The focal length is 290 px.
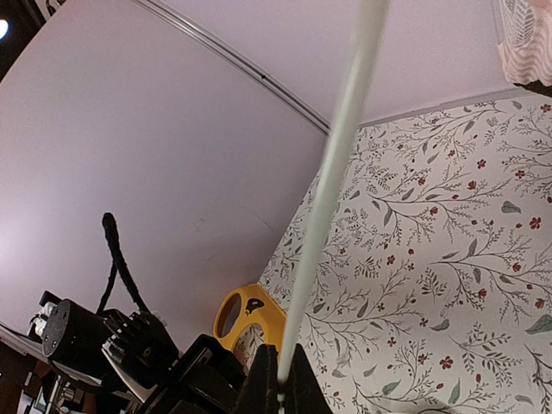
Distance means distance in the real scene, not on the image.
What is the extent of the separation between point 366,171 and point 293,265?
0.897 feet

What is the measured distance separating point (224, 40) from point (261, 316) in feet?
2.337

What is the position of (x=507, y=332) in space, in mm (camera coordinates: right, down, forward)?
(252, 138, 233)

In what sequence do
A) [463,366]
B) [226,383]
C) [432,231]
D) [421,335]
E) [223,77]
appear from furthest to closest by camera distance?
1. [223,77]
2. [432,231]
3. [421,335]
4. [463,366]
5. [226,383]

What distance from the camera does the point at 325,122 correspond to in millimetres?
890

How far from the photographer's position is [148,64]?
68.5cm

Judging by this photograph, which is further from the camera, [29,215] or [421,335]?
[29,215]

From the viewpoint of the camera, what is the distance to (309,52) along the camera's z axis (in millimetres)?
619

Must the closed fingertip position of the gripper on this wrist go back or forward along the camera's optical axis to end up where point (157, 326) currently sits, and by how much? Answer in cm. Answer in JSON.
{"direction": "forward", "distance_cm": 5.9}

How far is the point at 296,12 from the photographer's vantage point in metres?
0.514

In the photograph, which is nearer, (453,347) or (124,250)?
(453,347)

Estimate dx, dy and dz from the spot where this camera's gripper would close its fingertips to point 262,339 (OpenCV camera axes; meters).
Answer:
(-0.034, 0.243, 0.512)

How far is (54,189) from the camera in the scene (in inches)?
23.92

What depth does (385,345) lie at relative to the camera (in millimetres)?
365

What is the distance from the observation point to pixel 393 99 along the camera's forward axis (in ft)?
2.005

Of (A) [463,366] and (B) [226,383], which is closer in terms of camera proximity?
(B) [226,383]

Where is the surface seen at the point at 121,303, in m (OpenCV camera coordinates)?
(-0.419, 0.260, 0.684)

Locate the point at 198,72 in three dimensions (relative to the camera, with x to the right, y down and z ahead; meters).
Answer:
(-0.220, -0.374, 0.746)

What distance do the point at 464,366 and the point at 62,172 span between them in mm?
887

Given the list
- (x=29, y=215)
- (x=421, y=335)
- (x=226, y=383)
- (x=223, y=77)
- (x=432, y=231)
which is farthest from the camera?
(x=223, y=77)

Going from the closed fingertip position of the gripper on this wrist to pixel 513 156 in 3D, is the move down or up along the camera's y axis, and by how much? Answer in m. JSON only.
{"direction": "up", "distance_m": 0.124}

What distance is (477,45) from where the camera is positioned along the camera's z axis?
35.4cm

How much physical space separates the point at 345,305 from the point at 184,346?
54.7 cm

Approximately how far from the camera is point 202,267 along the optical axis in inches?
31.11

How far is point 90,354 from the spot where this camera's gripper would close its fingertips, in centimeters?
19.8

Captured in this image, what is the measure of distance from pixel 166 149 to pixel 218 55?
1.028 ft

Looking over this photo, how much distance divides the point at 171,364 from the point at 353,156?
2.102ft
